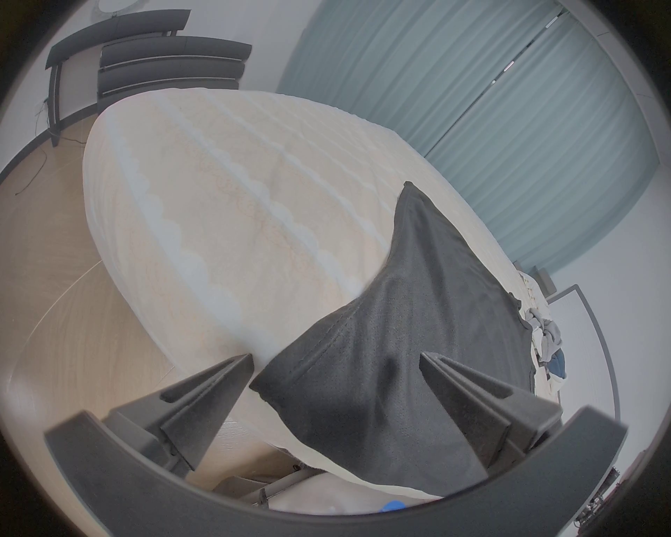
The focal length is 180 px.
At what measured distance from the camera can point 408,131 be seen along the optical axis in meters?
1.198

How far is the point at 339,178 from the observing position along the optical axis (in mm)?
216

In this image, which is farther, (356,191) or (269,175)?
(356,191)

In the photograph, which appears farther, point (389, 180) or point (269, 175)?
point (389, 180)

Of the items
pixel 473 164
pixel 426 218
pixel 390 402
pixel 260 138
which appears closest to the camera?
pixel 390 402

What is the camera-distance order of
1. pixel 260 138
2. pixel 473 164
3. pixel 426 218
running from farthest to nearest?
pixel 473 164 > pixel 426 218 > pixel 260 138

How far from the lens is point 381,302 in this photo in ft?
0.451

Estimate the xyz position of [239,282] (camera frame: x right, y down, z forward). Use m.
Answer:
(-0.054, 0.007, 0.096)

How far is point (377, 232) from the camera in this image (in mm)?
193

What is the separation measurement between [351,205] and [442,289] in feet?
0.481

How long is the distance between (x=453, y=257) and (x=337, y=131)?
351mm

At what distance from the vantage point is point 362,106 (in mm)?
1253

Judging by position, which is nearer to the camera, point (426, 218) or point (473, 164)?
point (426, 218)

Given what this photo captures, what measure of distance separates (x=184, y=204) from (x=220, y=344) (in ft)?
0.311

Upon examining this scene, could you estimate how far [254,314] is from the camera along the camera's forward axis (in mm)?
93

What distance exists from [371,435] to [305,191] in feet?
0.664

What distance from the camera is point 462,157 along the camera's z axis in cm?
108.8

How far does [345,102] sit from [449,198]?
4.866 feet

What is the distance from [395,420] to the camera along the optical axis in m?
0.099

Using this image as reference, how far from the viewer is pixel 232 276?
96 mm

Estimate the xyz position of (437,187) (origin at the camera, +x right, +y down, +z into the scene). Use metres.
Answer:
(0.370, -0.293, 0.564)

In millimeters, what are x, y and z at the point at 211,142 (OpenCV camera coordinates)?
(-124, -127, 137)

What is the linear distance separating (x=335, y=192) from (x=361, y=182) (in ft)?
0.240
